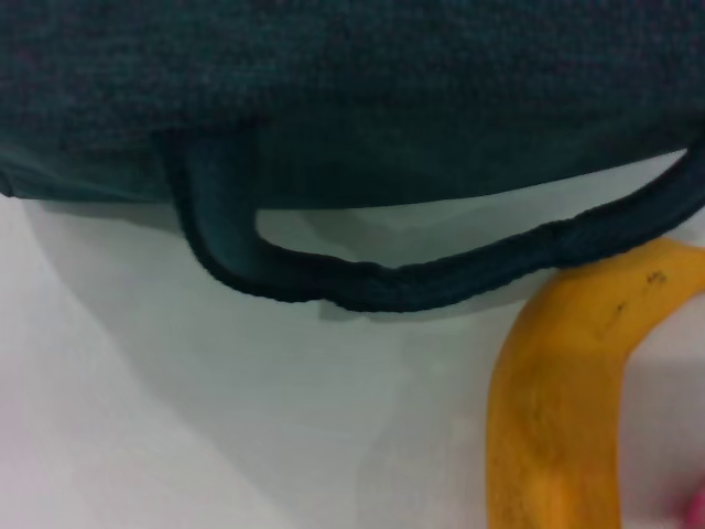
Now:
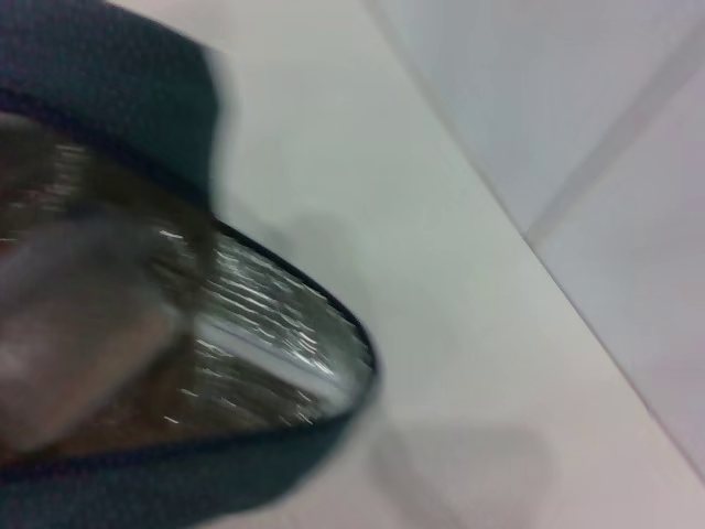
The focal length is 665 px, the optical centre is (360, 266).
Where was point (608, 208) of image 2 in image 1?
out of view
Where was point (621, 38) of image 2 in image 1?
out of view
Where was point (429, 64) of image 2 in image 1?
out of view
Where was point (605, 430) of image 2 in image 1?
out of view
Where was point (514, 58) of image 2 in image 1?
out of view
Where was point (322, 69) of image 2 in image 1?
out of view
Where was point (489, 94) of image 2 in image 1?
out of view
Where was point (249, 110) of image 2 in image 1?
out of view
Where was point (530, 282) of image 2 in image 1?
out of view
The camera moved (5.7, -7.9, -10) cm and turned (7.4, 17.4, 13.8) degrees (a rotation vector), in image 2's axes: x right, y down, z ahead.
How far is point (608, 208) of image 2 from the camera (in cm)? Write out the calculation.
Same point in image 1: out of view, so can't triangulate
Depth ≈ 37.8 cm
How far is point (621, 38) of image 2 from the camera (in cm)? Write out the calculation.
Same point in image 1: out of view, so can't triangulate
Depth ≈ 32.2 cm
